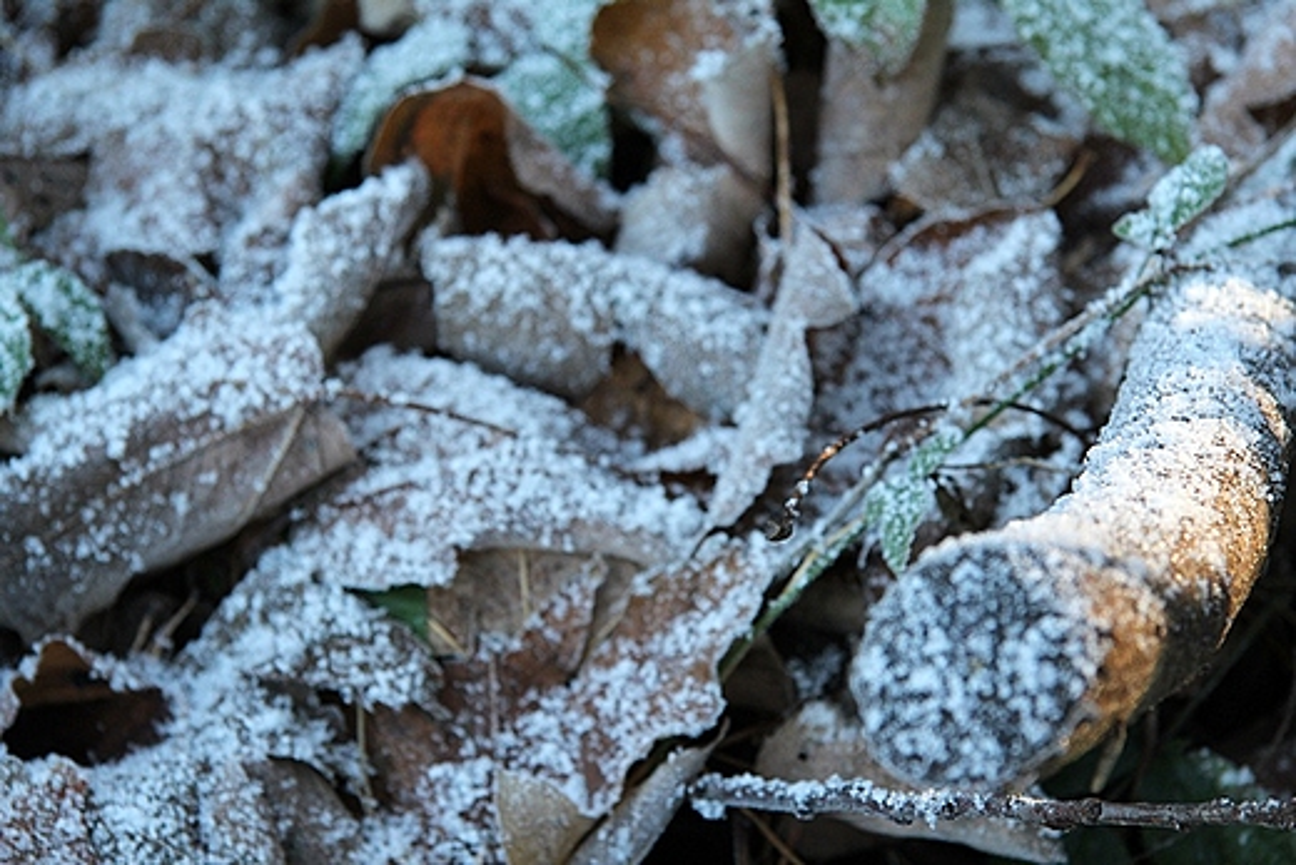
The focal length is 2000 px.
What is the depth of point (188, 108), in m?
0.363
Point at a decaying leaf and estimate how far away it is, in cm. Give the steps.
Location: (591, 317)
Opposite edges: (424, 272), (756, 352)
Span in the image = √((756 − 424)² + (352 − 272)²) = 342 px
Physical span ≈ 5.6 cm
Distance = focal length × physical span ÷ span in the image = 2000 × 5.6 ÷ 342 = 32.7 cm
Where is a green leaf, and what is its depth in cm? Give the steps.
Location: (908, 499)
Opposite edges: (883, 557), (945, 432)
Span in the image = √((945 − 883)² + (557 − 432)²) = 140 px
Physical span ≈ 2.0 cm
Distance = focal length × physical span ÷ span in the image = 2000 × 2.0 ÷ 140 = 28.6 cm
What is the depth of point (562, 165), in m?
0.351
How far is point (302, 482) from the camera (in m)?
0.311
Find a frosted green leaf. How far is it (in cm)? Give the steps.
Location: (397, 76)
Opposite edges: (332, 143), (459, 23)
Span in the image = √((459 − 332)² + (143 − 23)²) = 175 px
Physical span ≈ 3.2 cm
Distance = focal length × physical span ÷ span in the image = 2000 × 3.2 ÷ 175 = 36.6 cm
